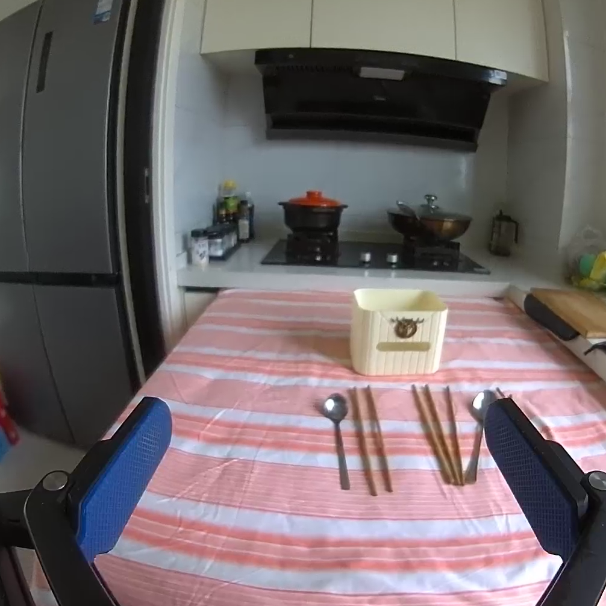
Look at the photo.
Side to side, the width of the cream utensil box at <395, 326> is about 16.7 cm.
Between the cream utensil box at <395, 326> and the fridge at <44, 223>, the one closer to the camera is the cream utensil box.
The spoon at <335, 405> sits 56.3 cm from the camera.
